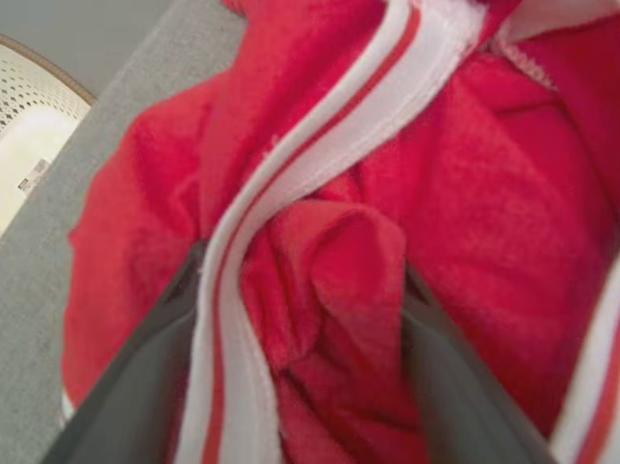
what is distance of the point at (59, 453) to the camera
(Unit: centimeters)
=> Approximately 5.8 centimeters.
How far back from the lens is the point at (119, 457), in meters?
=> Approximately 0.062 meters.
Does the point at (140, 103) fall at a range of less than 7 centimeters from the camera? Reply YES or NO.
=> NO.
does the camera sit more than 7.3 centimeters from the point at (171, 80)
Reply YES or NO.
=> YES.
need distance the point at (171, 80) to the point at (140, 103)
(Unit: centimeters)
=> Approximately 1.7 centimeters.
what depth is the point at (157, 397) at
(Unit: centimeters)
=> Approximately 7.1 centimeters.
